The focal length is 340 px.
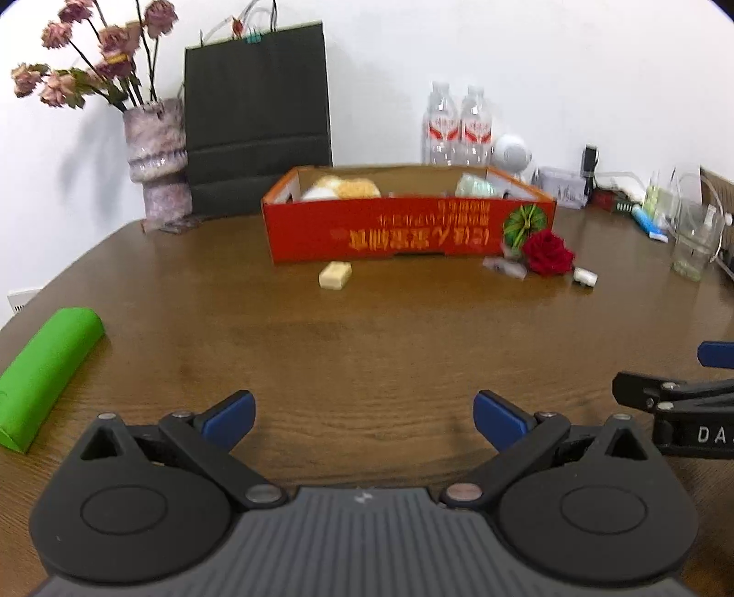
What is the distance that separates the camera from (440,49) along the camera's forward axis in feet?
1.67

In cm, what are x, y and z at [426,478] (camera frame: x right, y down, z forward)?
(2.8, 8.3, 15.4)

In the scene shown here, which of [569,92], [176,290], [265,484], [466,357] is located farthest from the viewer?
[569,92]

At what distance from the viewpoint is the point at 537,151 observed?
0.62 m

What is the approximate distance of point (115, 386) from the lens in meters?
0.20

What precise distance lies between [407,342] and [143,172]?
21.78 inches

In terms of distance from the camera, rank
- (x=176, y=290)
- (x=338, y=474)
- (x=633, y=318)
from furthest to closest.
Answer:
(x=176, y=290) → (x=633, y=318) → (x=338, y=474)

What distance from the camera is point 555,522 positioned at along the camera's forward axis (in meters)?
0.05

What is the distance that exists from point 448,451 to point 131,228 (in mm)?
703

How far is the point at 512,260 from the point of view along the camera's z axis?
1.139 feet

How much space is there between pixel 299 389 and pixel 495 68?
2.235 feet

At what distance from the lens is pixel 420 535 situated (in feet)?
0.16

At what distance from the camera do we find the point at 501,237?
35.7 centimetres

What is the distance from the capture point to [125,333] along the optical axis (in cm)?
26.1

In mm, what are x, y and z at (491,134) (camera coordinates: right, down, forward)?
(247, -354, 604)

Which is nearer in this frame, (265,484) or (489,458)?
(265,484)

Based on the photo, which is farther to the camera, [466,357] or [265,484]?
[466,357]

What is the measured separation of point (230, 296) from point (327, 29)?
536 millimetres

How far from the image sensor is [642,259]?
0.38 meters

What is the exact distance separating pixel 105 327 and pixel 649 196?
3.121ft

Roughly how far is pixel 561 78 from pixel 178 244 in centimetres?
80.3

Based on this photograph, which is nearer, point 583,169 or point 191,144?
point 191,144

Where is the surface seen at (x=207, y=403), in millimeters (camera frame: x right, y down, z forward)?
(-103, 60, 196)
